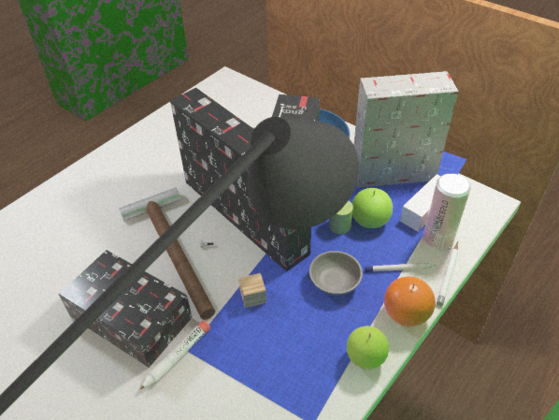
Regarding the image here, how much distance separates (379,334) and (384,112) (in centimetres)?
37.4

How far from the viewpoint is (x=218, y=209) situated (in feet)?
3.364

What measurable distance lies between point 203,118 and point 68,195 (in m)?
0.347

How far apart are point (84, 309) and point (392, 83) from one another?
609 millimetres

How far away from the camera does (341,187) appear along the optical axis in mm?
564

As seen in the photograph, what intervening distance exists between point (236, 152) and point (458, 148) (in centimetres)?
63.8

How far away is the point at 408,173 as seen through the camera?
1.055 meters

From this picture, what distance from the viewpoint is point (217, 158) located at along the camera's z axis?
91.7 centimetres

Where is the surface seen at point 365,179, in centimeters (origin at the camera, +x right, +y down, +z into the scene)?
(16.0, -5.8, 105.3)

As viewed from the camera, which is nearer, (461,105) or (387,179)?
(387,179)

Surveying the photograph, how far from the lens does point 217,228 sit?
3.297 ft

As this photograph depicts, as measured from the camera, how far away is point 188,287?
891 mm

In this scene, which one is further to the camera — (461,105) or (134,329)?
(461,105)

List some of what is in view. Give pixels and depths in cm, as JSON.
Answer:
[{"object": "cylinder", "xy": [342, 220], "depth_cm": 96.4}, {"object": "pen", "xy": [398, 267], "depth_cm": 92.6}, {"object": "hammer", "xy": [176, 249], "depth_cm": 94.1}]

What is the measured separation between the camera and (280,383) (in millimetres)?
799

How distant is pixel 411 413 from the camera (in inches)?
59.72

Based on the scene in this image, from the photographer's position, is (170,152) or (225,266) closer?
(225,266)

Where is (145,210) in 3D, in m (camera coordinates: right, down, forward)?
(-0.244, 0.000, 1.018)
